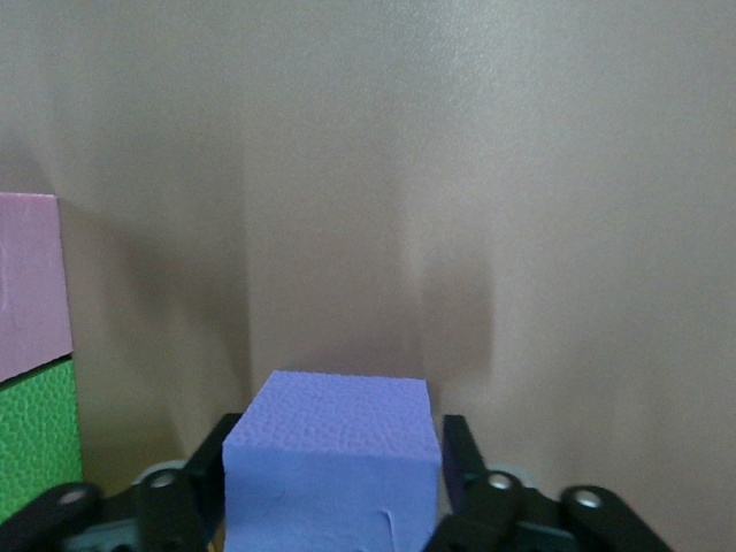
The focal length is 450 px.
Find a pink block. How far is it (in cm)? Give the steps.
Pixel: (35, 311)
Edge pixels: (36, 194), (36, 366)
Span in pixels = 366 − 194 = 172 px
True span ≈ 6.2 cm
Distance = focal length × true span / span in pixels = 450 × 6.2 / 172 = 16.2 cm
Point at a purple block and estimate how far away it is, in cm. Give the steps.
Pixel: (330, 457)
Edge pixels: (223, 461), (439, 461)
Span in pixels = 439 − 223 = 216 px
True span ≈ 5.8 cm
Distance = focal length × true span / span in pixels = 450 × 5.8 / 216 = 12.1 cm
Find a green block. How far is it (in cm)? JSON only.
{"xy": [39, 430], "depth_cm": 16.1}
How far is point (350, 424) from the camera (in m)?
0.134
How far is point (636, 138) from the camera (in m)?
0.160
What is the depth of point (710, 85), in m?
0.157
